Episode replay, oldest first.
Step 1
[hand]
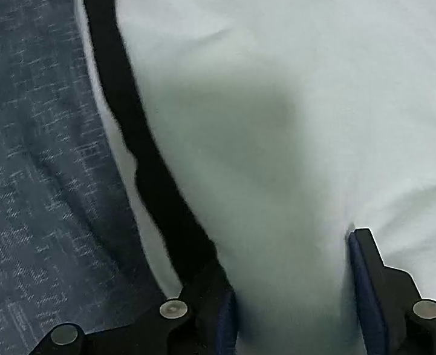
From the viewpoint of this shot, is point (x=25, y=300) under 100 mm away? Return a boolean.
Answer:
False
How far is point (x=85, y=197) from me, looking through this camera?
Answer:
256 mm
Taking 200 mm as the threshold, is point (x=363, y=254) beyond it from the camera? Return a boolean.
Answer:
False
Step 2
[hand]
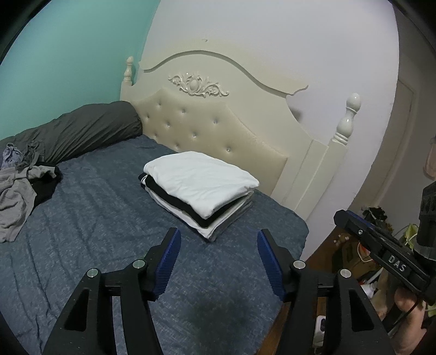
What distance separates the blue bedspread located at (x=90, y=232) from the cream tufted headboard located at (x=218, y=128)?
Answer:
668 mm
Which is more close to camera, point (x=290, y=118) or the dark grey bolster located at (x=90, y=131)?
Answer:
Point (x=290, y=118)
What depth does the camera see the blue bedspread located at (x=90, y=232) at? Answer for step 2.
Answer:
394 mm
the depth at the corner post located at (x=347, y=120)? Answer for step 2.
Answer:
437 mm
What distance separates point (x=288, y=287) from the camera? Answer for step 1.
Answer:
96 mm
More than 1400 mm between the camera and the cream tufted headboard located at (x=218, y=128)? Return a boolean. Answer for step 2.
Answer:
False
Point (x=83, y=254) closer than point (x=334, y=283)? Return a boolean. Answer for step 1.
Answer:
False
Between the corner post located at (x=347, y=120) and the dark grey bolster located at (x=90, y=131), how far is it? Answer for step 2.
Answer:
1213 mm
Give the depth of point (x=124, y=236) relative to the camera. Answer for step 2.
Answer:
433 mm
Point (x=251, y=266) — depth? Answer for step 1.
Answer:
99 mm
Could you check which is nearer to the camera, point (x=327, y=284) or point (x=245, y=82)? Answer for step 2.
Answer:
Point (x=327, y=284)
